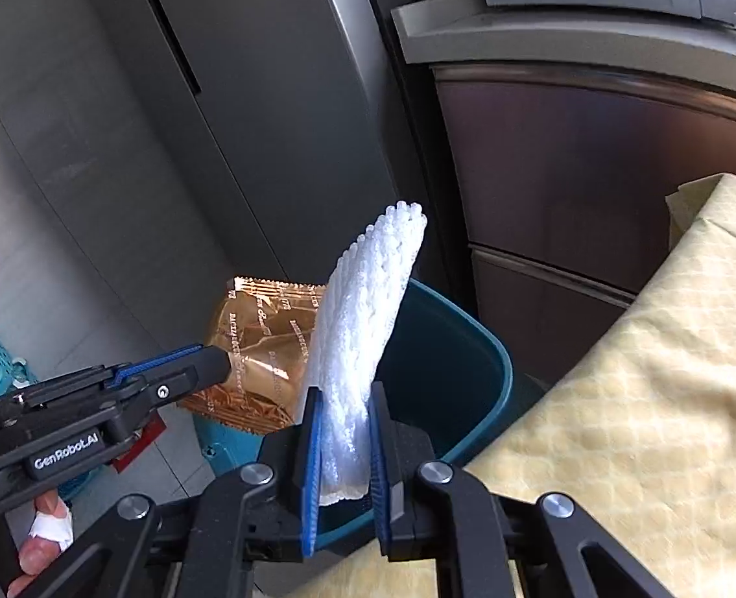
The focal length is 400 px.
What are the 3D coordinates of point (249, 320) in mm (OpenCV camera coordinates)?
(-62, 11, 202)

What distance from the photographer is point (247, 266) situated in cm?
131.0

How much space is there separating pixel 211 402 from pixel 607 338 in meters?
0.20

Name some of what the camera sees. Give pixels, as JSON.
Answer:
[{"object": "upright white foam net", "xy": [369, 306]}]

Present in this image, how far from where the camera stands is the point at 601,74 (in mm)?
335

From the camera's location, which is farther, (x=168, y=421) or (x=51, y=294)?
(x=168, y=421)

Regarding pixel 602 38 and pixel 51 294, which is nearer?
pixel 602 38

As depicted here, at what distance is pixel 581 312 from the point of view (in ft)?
1.97

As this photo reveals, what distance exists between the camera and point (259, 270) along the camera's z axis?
1252 millimetres

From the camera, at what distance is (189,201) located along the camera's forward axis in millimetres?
1240

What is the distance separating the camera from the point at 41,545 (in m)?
0.10

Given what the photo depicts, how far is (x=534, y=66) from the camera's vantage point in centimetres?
38.7

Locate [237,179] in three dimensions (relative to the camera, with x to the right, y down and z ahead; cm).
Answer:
(-31.9, -29.6, 91.4)

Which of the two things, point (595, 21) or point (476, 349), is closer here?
point (476, 349)

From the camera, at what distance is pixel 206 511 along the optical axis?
6.3cm

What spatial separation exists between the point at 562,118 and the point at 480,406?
1.188 feet

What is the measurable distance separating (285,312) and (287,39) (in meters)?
0.48

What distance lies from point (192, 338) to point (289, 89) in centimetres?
111.7
